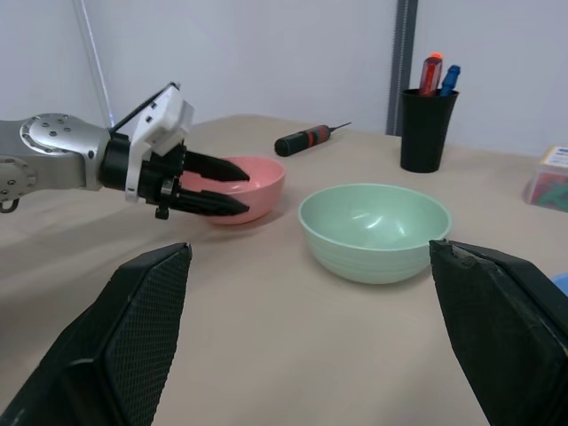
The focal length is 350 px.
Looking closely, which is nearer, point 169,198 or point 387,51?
point 169,198

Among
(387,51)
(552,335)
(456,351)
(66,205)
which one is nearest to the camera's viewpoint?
(552,335)

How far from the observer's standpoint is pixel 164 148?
0.305 m

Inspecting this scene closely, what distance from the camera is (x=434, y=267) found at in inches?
3.85

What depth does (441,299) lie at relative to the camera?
9.3cm

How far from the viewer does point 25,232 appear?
1.376 feet

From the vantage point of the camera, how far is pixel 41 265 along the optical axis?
0.354 metres

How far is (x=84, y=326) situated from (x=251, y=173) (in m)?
0.390

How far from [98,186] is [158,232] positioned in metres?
0.092

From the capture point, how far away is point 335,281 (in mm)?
312

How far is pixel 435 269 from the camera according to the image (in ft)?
0.318

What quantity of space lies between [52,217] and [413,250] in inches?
17.33

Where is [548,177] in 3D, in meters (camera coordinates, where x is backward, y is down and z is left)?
(-0.394, -0.040, -0.307)

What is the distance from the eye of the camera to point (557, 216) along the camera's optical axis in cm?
39.6

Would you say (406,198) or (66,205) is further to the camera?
(66,205)

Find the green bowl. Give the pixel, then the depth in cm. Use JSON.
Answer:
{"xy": [372, 226], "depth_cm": 35.0}

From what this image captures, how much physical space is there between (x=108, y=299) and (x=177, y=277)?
0.083 ft

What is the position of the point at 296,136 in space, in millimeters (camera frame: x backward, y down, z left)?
(-643, -139, -33)
